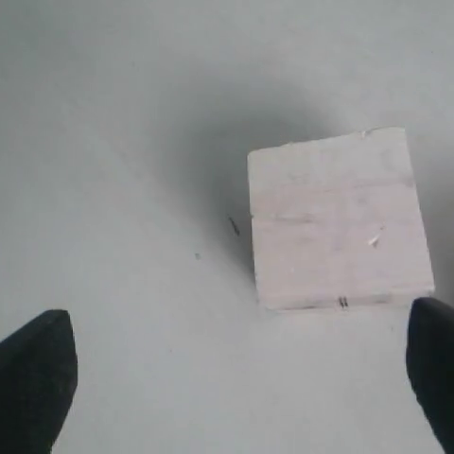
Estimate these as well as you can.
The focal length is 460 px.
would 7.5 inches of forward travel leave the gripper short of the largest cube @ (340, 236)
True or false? False
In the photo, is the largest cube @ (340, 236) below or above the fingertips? Above
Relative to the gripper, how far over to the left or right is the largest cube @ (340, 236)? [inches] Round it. 2 to the right
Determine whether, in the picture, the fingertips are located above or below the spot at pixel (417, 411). Above
